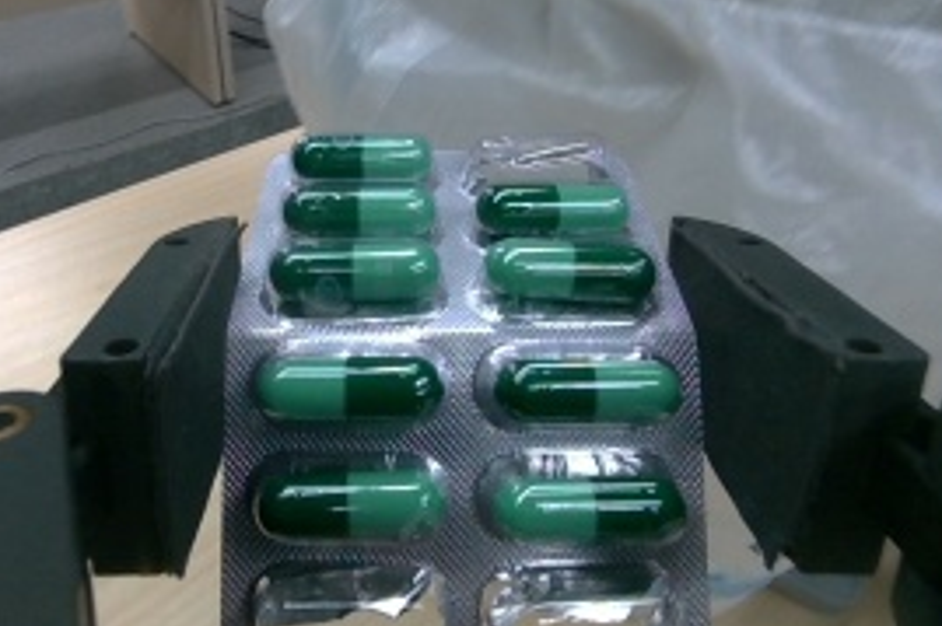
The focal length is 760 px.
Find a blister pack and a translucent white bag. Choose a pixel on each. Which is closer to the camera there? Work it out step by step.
Blister pack: pixel (460, 456), depth ~ 8.3 cm
Translucent white bag: pixel (929, 138), depth ~ 13.0 cm
Depths: 8.3 < 13.0
Closer: blister pack
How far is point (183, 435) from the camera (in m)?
0.074
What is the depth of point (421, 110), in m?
0.176
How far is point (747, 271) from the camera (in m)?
0.085
